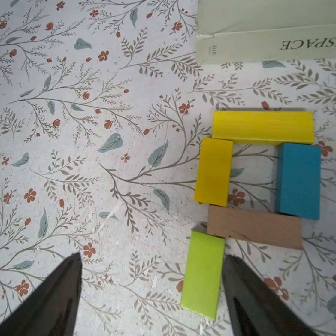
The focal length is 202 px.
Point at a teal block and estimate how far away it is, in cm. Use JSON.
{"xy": [298, 180], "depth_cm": 17.8}
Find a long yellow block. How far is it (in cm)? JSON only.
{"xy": [262, 127], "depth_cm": 19.7}
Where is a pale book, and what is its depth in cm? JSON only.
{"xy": [311, 4], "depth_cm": 18.9}
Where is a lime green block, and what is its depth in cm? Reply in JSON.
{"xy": [203, 275], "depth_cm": 17.5}
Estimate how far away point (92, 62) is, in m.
0.29
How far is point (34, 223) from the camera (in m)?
0.24
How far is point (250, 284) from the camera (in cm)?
7.8
